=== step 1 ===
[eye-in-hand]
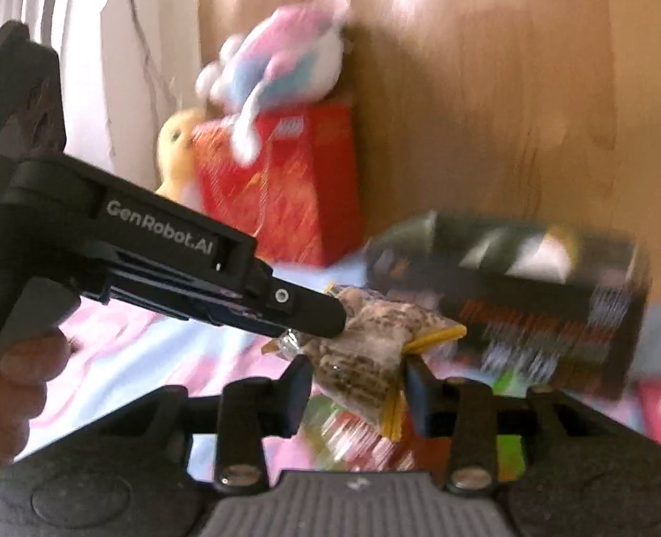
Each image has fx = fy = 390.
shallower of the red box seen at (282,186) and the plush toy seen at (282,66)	the plush toy
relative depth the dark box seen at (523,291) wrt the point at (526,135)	-6 in
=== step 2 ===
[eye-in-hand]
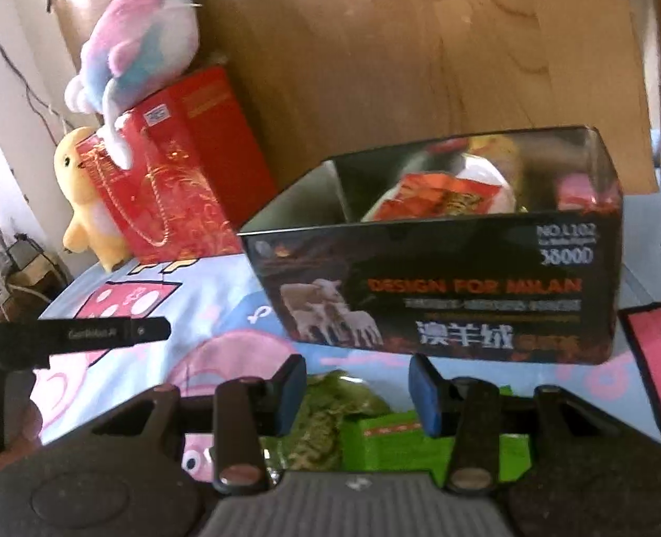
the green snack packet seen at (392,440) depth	6 in
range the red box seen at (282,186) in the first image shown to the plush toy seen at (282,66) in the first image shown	6 in
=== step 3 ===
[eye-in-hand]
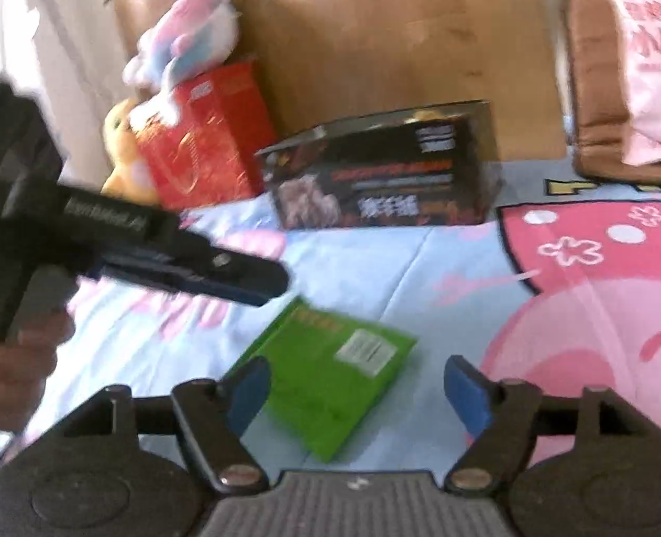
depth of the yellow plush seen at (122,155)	24 in
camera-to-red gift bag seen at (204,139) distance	20 in
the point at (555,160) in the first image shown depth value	14 in
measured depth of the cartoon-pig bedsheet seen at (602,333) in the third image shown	6 in
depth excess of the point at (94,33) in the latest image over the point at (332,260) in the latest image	14 in
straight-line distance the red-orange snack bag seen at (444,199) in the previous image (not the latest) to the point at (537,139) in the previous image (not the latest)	3 in
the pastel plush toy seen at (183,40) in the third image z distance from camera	17 in
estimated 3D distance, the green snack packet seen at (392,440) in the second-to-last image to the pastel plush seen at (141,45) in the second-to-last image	15 in
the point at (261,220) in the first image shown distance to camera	19 in
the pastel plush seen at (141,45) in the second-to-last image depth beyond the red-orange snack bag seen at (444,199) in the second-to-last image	3 in
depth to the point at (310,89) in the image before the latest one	15 in
